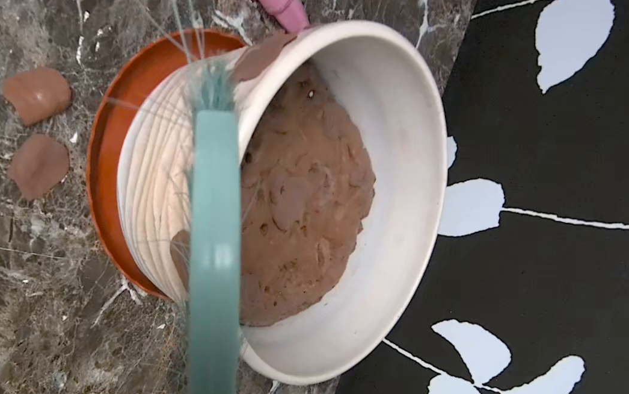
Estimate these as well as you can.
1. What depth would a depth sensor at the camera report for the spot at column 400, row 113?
approx. 33.6 cm
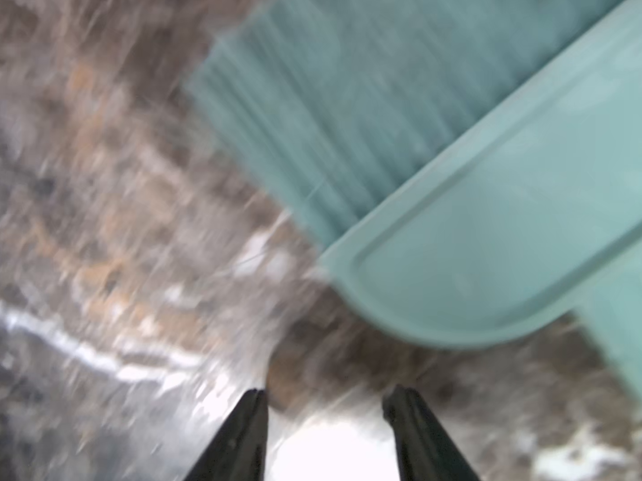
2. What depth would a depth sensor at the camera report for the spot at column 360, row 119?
approx. 9.2 cm
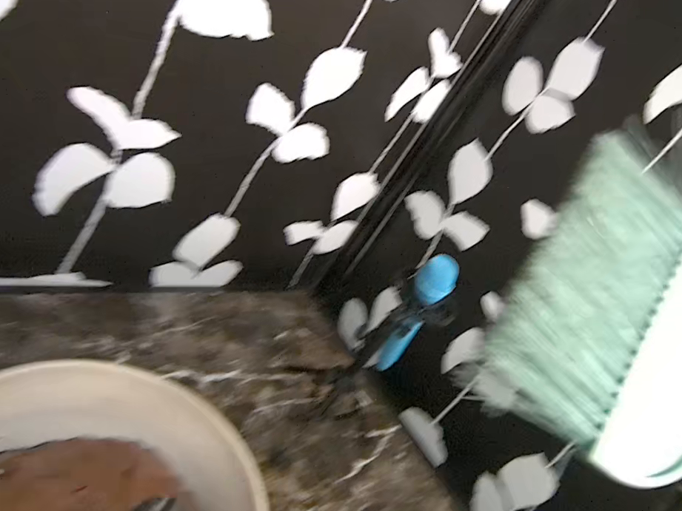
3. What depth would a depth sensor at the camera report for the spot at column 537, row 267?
approx. 20.2 cm
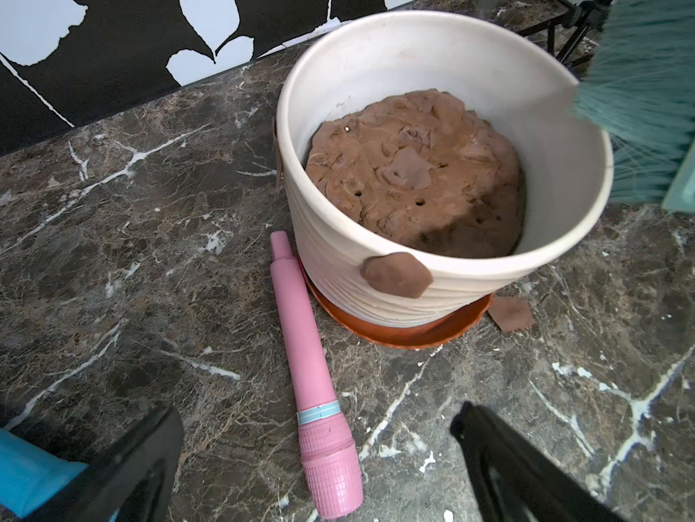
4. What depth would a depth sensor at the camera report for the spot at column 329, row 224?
approx. 15.1 cm
